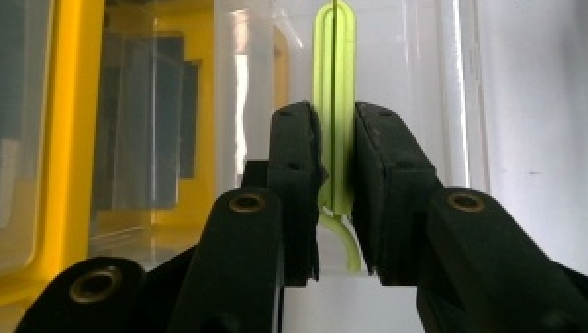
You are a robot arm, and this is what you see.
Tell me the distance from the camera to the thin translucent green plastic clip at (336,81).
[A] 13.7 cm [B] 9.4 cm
[B] 9.4 cm

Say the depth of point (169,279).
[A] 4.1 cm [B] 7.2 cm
[B] 7.2 cm

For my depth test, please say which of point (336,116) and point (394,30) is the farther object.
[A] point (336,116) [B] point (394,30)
[B] point (394,30)

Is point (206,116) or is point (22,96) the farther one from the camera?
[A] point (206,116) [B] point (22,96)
[A] point (206,116)

